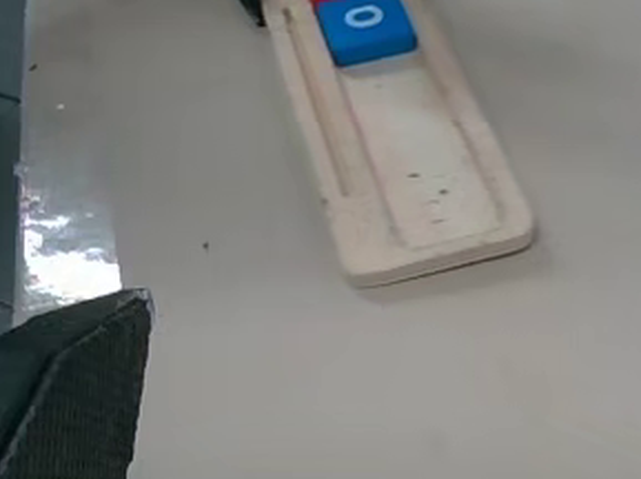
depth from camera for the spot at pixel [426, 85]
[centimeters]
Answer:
Approx. 31.1 centimeters
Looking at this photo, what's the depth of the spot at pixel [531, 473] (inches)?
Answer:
Approx. 8.5 inches
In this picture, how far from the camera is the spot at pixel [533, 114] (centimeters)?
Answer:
Approx. 30.1 centimeters
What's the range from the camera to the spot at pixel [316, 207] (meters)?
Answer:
Approx. 0.284 meters
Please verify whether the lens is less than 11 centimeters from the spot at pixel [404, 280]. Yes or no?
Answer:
No
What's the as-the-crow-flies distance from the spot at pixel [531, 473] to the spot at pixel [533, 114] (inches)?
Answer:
Approx. 5.3 inches
